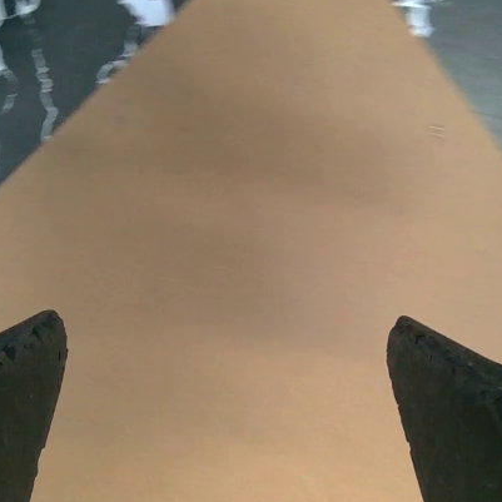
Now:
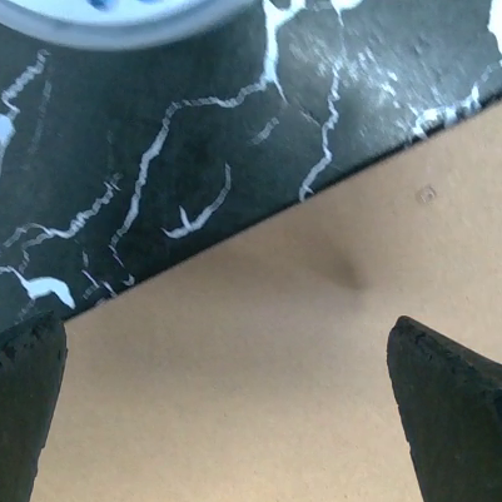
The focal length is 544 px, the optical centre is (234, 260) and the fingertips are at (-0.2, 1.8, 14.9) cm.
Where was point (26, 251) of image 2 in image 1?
out of view
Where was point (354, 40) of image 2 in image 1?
[43, 30]
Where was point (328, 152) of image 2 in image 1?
[52, 107]
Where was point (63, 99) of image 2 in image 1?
out of view
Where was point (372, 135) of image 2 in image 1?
[77, 89]
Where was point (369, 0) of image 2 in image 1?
[46, 3]
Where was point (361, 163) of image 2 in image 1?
[73, 109]
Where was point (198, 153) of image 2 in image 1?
out of view
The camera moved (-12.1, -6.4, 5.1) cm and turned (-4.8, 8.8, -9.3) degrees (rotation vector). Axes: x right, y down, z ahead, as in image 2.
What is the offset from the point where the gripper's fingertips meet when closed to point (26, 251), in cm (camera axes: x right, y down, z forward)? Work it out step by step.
In image 1: out of view, so can't triangulate
Depth by eye ≈ 16.2 cm
Right of the camera = (x − centre x) × depth / focal length = (26 − 234) × 16.2 / 544 = -6.2 cm
Down from the camera = (y − centre y) × depth / focal length = (251 − 260) × 16.2 / 544 = -0.3 cm
Offset = (right, down, depth) − fingertips = (-6.2, -0.3, 16.2) − (-0.2, 1.8, 14.9) = (-6.0, -2.1, 1.3) cm
Between the fingers? no
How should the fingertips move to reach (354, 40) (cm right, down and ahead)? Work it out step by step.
In image 1: (43, 30)
Lens distortion: small
Corrected for the turn = (43, 30) rotated by (4.8, -8.8, 9.3) degrees = (-18, -82)
Shift in x = -18 − 354 = -372 px
Pixels from centre = -18 − 234 = -252 px
Depth = (focal length × move right − pixels from centre × move ahead) / shift = (544 × (-12.1) − (-252) × 5.1) / (-372) = (-6582.4 − (-1285.2)) / (-372) = -5297.2 / (-372) = 14.2 cm
Right of the camera = (x − centre x) × depth / focal length = (354 − 234) × 14.2 / 544 = 3.1 cm
Down from the camera = (y − centre y) × depth / focal length = (40 − 260) × 14.2 / 544 = -5.7 cm
Offset = (right, down, depth) − fingertips = (3.1, -5.7, 14.2) − (-0.2, 1.8, 14.9) = (3.3, -7.5, -0.7) cm
Between the fingers? no
